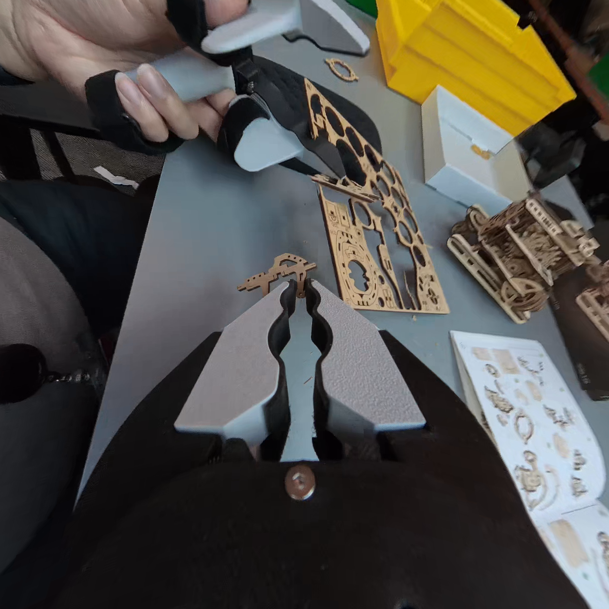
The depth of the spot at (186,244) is 184 mm.
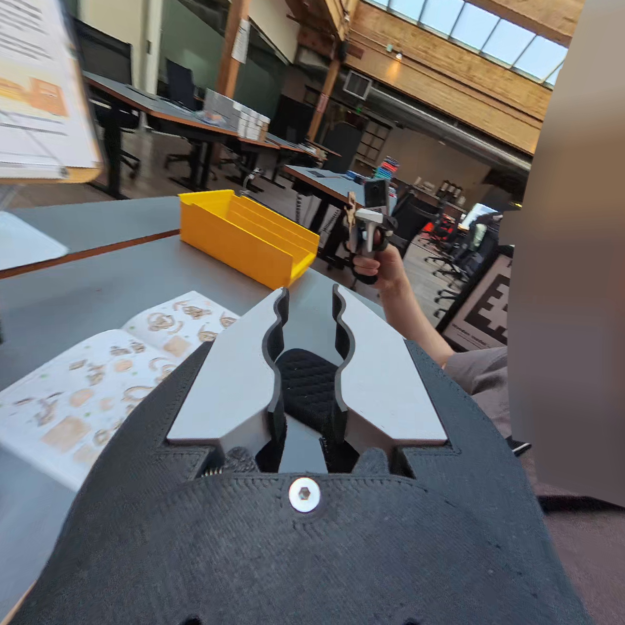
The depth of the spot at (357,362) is 85 mm.
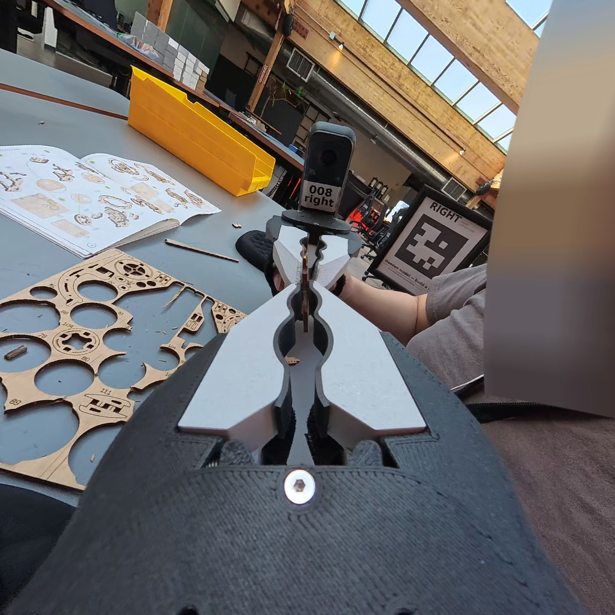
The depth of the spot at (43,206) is 231 mm.
